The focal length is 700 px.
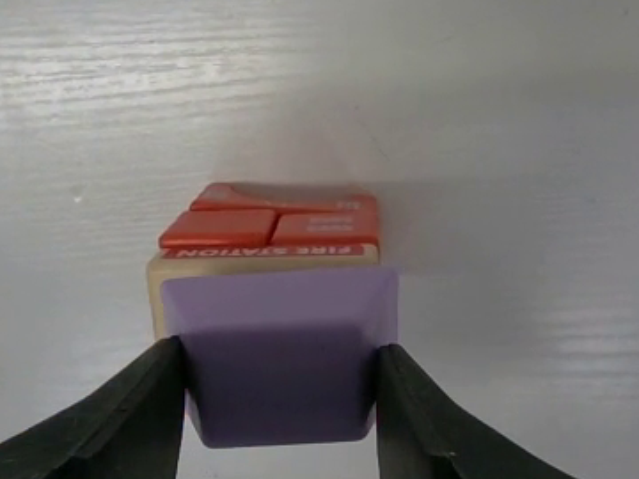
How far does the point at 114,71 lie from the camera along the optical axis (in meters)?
0.24

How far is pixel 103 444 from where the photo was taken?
89mm

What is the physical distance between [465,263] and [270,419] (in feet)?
0.41

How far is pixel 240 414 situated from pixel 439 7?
0.15 meters

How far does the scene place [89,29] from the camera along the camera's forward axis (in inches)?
9.18

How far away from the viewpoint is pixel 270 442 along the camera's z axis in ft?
0.47

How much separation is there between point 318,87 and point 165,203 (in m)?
0.07

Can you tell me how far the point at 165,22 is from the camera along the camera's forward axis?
0.23 m

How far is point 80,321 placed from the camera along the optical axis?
0.26 metres

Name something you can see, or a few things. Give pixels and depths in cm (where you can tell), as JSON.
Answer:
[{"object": "pale tan block", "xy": [160, 293]}, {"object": "lilac cube", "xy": [279, 364], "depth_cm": 13.9}]

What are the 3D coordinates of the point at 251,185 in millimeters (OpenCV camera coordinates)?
(-24, -19, 245)

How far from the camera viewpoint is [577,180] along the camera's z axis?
9.39 inches

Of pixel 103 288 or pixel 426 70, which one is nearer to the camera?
pixel 426 70

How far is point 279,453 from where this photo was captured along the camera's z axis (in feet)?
0.90

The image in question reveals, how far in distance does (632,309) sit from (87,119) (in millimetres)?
204

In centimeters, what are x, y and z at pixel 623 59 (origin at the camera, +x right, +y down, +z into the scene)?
(9.8, -5.8, 22.7)

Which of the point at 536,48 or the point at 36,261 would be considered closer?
the point at 536,48
